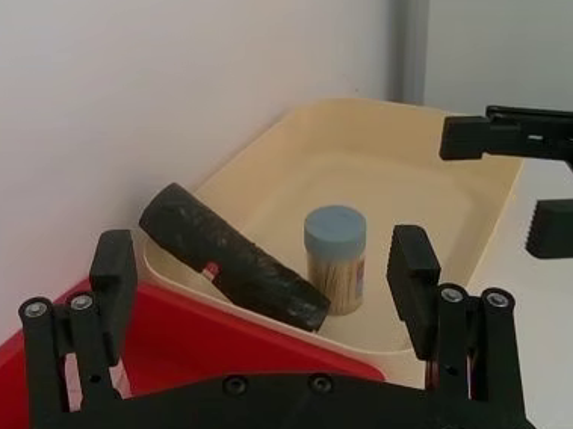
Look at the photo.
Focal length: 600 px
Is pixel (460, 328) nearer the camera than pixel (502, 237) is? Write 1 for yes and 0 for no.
1
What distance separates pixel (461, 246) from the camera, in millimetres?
Around 588 mm.
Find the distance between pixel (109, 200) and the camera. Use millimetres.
Around 469 mm.
